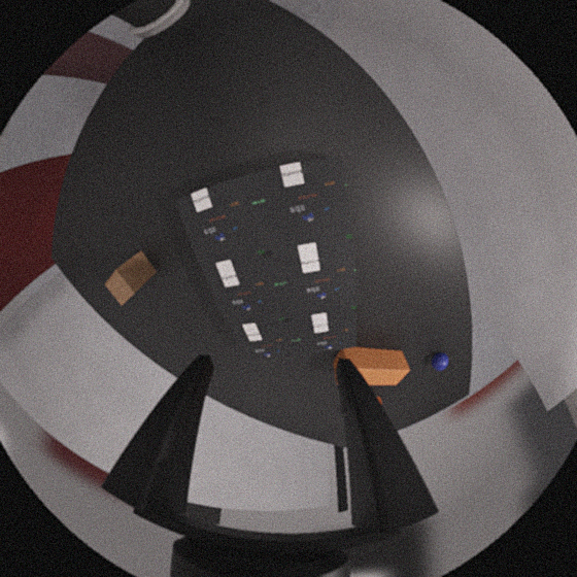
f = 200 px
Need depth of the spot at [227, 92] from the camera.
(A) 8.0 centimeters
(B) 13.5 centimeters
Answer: B
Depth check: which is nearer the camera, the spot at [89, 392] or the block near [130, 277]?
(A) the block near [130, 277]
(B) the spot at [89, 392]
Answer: A
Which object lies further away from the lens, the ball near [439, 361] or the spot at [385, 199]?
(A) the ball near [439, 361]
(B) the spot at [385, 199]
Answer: A
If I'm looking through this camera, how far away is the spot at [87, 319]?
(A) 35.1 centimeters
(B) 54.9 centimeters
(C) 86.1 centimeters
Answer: A
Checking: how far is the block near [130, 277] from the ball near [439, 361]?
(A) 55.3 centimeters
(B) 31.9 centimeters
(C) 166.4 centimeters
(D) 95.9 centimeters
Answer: A
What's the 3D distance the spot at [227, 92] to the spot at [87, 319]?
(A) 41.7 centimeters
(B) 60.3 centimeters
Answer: B
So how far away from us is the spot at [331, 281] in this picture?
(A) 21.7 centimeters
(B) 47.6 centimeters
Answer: A
